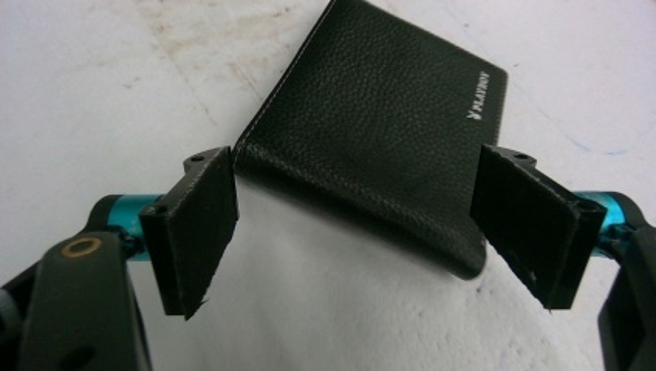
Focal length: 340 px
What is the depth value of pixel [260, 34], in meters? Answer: About 0.158 meters.
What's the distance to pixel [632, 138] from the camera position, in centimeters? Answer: Somewhere near 18.6 centimeters.
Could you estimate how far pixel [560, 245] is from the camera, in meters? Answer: The camera is 0.076 meters from pixel [560, 245].
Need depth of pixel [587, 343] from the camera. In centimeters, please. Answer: That's 12.8 centimeters.
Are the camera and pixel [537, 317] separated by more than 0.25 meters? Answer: Nope.
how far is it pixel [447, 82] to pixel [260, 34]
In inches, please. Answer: That's roughly 3.5 inches.
